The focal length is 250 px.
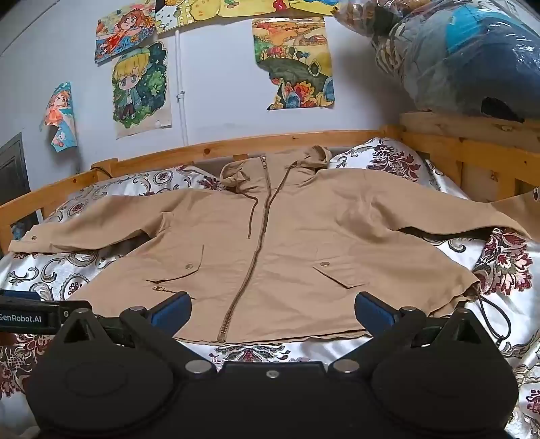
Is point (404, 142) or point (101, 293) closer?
point (101, 293)

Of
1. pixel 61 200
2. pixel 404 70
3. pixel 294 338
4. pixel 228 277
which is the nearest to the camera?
pixel 294 338

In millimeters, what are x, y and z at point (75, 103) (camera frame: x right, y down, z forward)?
(-869, -562, 735)

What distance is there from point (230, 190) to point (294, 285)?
430 mm

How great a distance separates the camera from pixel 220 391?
0.046 m

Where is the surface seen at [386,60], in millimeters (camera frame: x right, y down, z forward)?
(310, -476, 532)

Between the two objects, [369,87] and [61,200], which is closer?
[61,200]

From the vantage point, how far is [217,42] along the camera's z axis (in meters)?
0.690

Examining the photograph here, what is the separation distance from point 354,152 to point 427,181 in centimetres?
23.5

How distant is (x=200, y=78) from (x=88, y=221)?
23.88 inches

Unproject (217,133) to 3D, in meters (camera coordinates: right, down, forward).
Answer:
(-0.197, -0.345, 0.820)

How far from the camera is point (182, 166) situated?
0.780 metres

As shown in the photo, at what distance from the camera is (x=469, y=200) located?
37.3 centimetres

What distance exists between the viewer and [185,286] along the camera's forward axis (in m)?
0.383

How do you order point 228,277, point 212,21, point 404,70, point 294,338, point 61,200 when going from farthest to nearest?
point 212,21 > point 61,200 > point 404,70 > point 228,277 > point 294,338

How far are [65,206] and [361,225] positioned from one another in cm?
77.6

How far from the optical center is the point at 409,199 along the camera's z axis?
428mm

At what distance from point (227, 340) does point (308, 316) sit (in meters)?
0.101

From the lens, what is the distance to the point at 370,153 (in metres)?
0.630

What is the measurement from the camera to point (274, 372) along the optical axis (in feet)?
0.175

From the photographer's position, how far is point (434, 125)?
548 mm

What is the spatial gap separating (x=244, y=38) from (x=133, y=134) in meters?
0.543

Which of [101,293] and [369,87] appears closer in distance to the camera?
[101,293]
